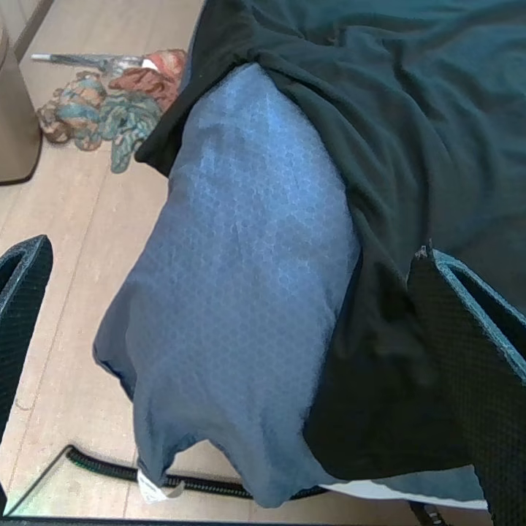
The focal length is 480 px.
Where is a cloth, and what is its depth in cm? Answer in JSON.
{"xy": [217, 326], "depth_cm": 32.7}
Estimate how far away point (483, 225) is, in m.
0.315
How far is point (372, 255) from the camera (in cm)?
29.2
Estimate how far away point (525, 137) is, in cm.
35.7
